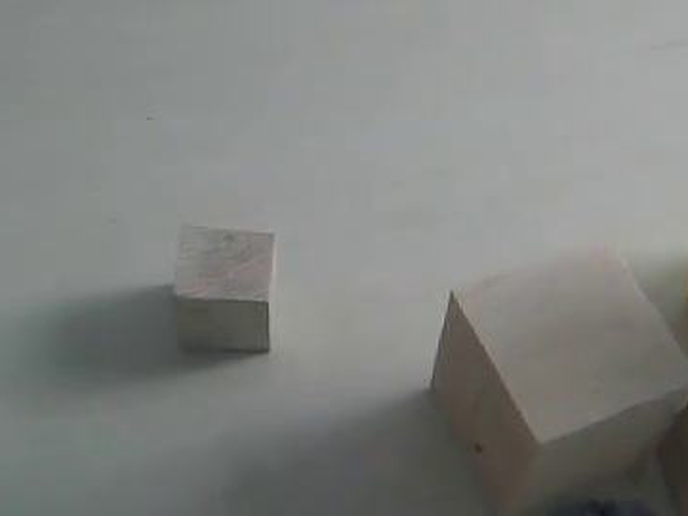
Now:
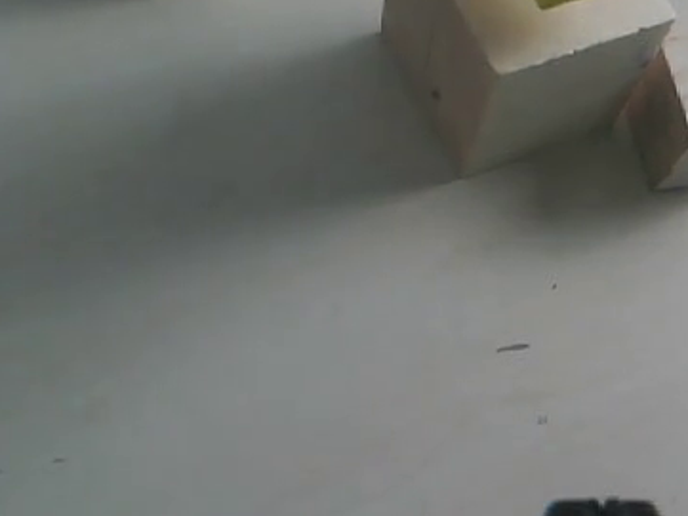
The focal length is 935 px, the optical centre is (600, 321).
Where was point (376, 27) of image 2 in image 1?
[426, 384]
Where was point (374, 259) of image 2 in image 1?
out of view
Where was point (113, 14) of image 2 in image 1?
[190, 384]
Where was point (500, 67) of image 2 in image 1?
[540, 436]
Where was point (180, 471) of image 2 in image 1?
out of view
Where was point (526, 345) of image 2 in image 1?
out of view
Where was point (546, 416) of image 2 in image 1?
out of view
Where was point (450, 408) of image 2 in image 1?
out of view
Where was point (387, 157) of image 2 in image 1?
[431, 507]
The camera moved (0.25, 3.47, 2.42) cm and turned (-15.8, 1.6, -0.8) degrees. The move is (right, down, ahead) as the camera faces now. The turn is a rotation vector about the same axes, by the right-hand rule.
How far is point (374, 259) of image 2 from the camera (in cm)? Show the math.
In image 1: out of view, so can't triangulate
Depth ≈ 37.7 cm
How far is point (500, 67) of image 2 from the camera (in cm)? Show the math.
In image 1: (540, 436)
Lens distortion: small
Corrected for the turn = (540, 436) rotated by (15.8, -1.6, 0.8) degrees = (513, 175)
Disparity in y = 175 − 67 = 108 px
Pixels from centre = 175 − 321 = -146 px
Depth = (focal length × move down − pixels from centre × move ahead) / disparity = (935 × 3.47 − (-146) × 2.42) / 108 = (3244.45 − (-353.32)) / 108 = 3597.77 / 108 = 33.3 cm
